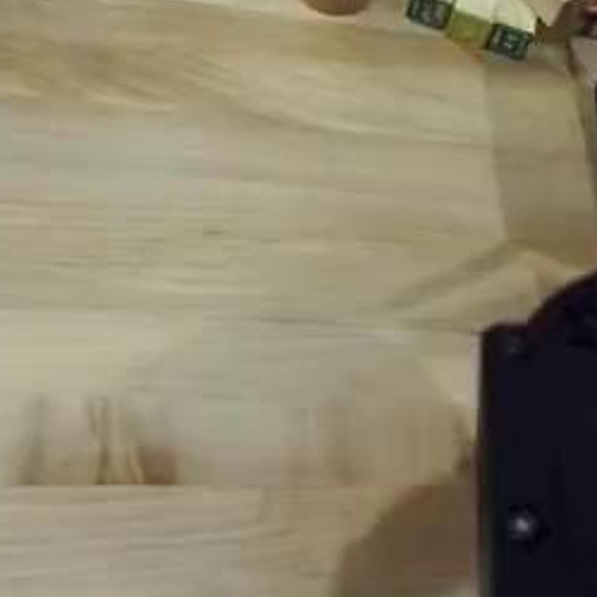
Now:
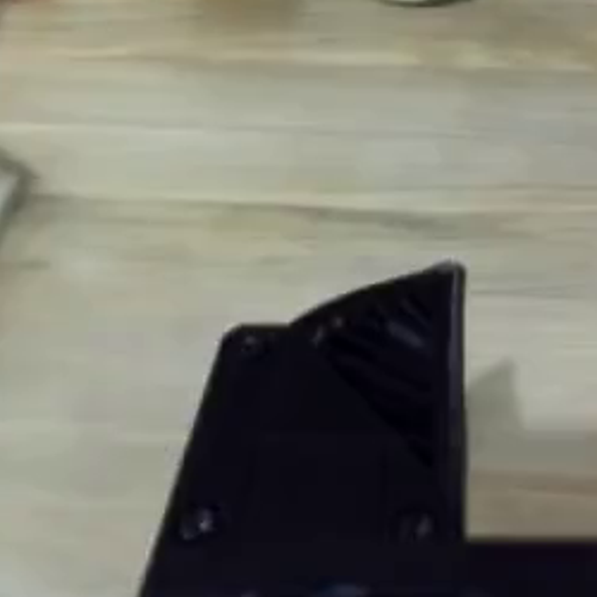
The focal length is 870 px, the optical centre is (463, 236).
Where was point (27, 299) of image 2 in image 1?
out of view
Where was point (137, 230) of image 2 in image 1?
out of view
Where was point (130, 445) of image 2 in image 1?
out of view
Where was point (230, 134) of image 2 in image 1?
out of view
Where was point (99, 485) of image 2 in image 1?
out of view
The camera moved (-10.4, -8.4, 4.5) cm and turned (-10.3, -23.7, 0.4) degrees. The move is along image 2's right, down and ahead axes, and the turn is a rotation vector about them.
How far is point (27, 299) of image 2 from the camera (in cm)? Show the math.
In image 1: out of view, so can't triangulate
Depth ≈ 50.9 cm
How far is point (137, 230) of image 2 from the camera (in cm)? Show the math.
In image 1: out of view, so can't triangulate
Depth ≈ 51.6 cm
